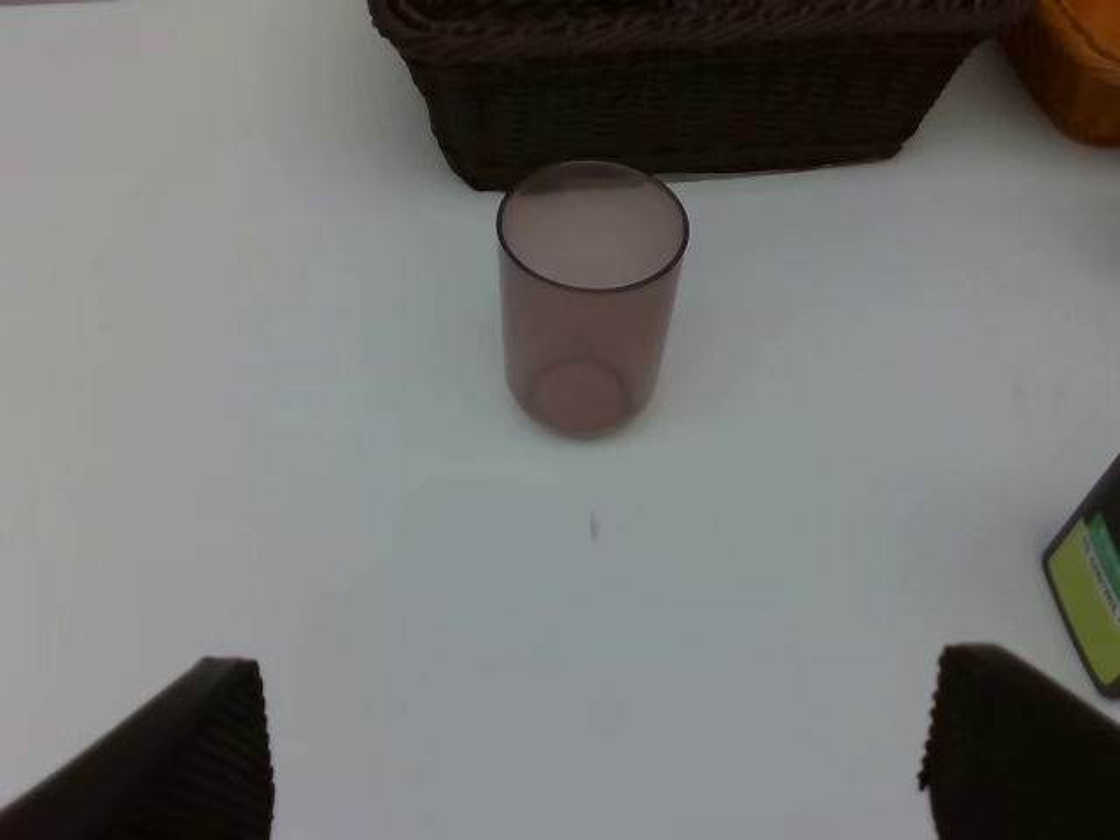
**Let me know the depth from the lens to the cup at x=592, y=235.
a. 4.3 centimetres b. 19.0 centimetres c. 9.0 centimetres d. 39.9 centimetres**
d. 39.9 centimetres

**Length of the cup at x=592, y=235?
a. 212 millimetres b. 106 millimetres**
b. 106 millimetres

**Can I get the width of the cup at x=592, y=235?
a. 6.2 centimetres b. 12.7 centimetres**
a. 6.2 centimetres

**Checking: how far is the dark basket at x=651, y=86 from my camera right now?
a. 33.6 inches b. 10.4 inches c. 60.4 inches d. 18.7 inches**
d. 18.7 inches

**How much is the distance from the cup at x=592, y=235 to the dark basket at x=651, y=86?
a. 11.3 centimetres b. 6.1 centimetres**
a. 11.3 centimetres

